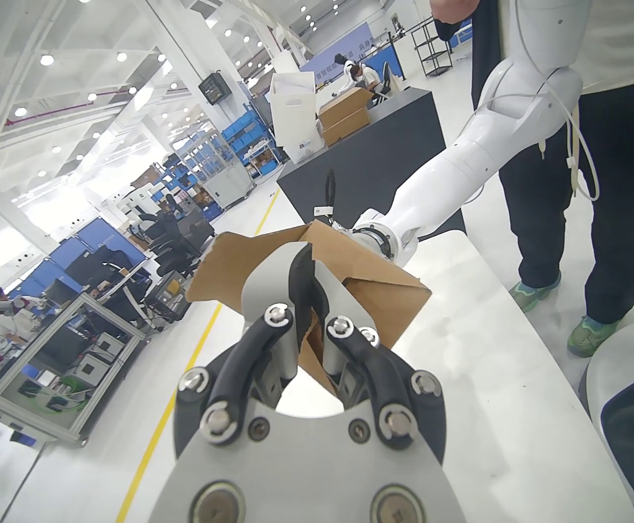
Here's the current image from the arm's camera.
Query: Can you estimate how far the dark counter at (357, 163) is from point (358, 47) in cm? Digits only.
Result: 697.0
Query: camera to the dark counter at (357, 163) distance pls
Report lengths in cm. Digits only.
Result: 104.9
Query: please estimate depth for point (60, 347)
Report lengths in cm. Digits only.
Result: 244.3
Query: In this picture, how far from the camera is point (265, 335) in cm? Digits only.
Result: 8.2
Query: In three-dimensional space, how far apart are point (501, 329) and point (503, 293) in cm? Digits only.
Result: 7.6
Query: Next: depth of point (358, 47) minus depth of point (341, 382). Report lengths in cm. Digits only.
Result: 562.8
Query: How far back from the lens is point (501, 329) in cm? Digits only.
Result: 38.7
